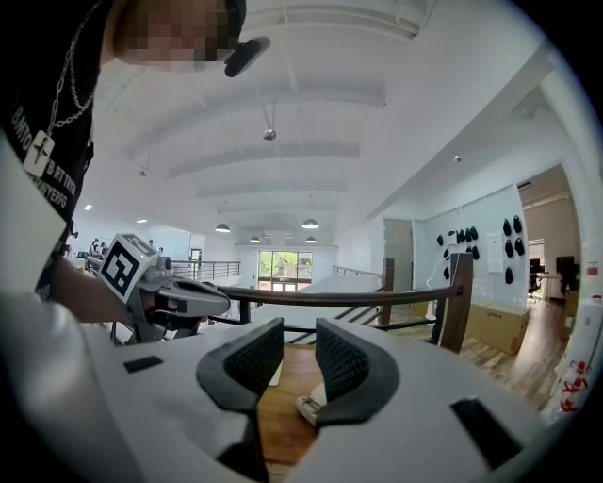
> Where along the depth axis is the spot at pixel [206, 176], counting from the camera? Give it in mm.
~3544 mm
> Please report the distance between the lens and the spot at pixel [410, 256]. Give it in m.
~3.114 m
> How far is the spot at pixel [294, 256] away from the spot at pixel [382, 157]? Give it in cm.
~452.9 cm
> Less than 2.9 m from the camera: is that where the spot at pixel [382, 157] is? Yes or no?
Yes
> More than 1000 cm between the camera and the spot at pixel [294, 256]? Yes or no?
No
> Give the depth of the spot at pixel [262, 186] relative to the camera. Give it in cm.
~420.3 cm
